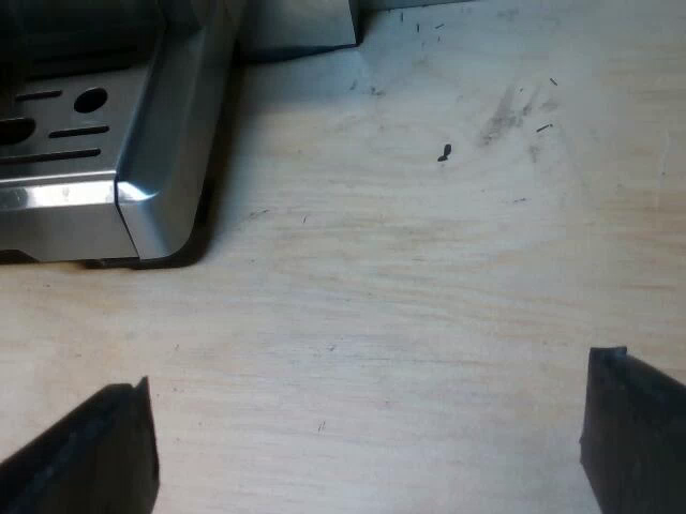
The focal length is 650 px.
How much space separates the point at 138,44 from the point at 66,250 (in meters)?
0.125

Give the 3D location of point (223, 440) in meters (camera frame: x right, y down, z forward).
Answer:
(-0.057, 0.077, 0.293)

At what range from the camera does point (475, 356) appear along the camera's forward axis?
0.294 meters

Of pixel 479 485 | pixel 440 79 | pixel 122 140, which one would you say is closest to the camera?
pixel 479 485

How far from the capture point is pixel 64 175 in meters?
0.322

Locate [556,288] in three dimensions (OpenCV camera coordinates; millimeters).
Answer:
(95, 9, 307)

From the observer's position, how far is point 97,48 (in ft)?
1.247

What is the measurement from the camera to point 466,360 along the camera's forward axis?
294mm

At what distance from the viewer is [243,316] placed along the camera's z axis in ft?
1.074

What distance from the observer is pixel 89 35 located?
38.8cm

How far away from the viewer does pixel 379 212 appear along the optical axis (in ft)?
1.148

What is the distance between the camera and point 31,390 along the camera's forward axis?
0.324 metres

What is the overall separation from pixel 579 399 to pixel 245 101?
270mm

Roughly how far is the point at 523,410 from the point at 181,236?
18.8 centimetres

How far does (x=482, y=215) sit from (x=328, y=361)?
0.110m

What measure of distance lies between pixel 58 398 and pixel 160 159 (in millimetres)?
127

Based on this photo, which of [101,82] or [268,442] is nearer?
[268,442]

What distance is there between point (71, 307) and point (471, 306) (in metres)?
0.208

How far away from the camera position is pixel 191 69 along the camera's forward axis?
1.195 feet

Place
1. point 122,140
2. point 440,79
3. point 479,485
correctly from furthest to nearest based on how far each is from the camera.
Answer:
point 440,79, point 122,140, point 479,485

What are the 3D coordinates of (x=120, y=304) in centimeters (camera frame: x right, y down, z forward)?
(-12.1, 1.9, 34.5)
